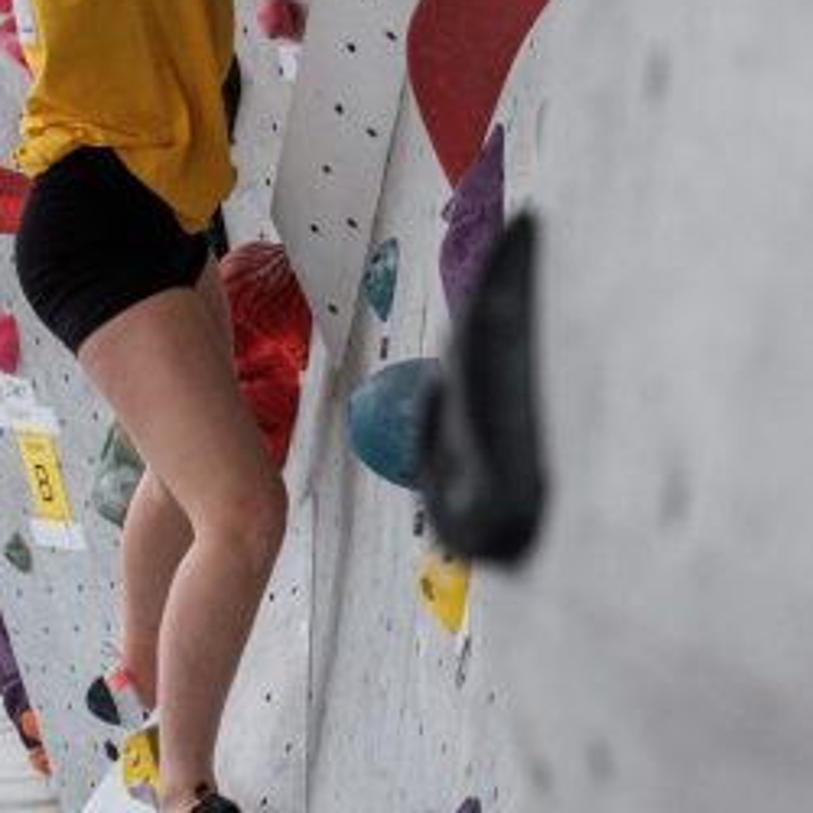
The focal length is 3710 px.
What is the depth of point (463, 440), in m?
2.197
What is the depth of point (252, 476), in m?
4.330
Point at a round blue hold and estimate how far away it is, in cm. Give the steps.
Position in the image: (391, 417)
Edges: (378, 473), (411, 359)
Apparent size = √((411 − 378)² + (473 − 359)²) = 119 px
Real size ≈ 12.8 cm
Depth = focal length × real size / apparent size = 3710 × 12.8 / 119 = 399.1 cm
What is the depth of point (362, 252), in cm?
459.2
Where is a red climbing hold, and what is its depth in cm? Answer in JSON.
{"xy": [469, 47], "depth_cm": 417.7}
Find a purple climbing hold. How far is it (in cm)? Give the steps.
Position in the image: (473, 222)
Edges: (450, 313), (499, 125)
Apparent size = √((499 − 450)² + (313 − 125)²) = 194 px
Real size ≈ 20.8 cm
Depth = focal length × real size / apparent size = 3710 × 20.8 / 194 = 397.8 cm
